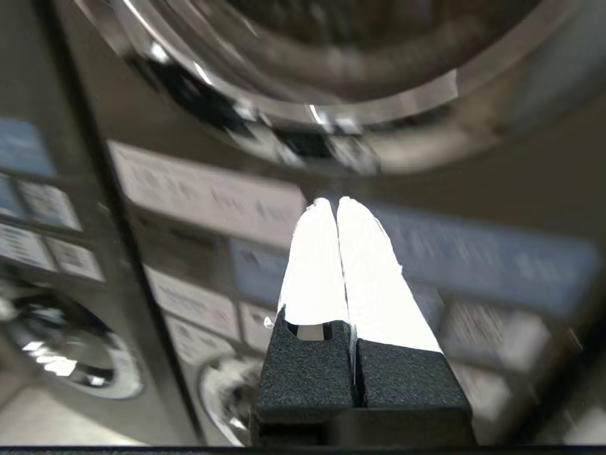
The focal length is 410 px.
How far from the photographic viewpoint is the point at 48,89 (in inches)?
22.18

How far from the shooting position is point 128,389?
1.115 metres

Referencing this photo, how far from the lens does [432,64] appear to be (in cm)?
36.2

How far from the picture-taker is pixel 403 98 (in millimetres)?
371

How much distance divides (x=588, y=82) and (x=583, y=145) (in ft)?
0.174

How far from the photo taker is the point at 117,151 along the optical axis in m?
0.540

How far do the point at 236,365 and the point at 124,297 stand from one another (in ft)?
0.884

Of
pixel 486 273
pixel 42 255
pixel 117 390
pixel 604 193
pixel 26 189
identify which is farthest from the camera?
pixel 117 390

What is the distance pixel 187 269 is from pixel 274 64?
35.6 cm

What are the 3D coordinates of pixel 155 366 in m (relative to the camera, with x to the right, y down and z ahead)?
(-0.361, 0.341, 1.010)

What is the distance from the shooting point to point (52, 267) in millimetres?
831

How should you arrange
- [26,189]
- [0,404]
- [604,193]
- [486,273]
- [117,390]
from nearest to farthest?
1. [604,193]
2. [486,273]
3. [26,189]
4. [117,390]
5. [0,404]

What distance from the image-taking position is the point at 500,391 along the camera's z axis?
1.886 feet

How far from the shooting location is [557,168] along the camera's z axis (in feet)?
1.168

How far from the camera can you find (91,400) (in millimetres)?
1319

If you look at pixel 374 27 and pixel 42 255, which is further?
pixel 42 255

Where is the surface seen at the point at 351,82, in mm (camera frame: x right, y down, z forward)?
(47, -140, 400)

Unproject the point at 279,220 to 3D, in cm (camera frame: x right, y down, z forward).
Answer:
(-2.8, -0.9, 50.1)

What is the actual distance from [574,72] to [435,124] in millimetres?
107

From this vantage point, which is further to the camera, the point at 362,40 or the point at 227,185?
the point at 227,185

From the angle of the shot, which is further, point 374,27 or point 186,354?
point 186,354

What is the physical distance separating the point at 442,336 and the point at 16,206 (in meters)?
0.744

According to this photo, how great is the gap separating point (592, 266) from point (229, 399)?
29.93 inches
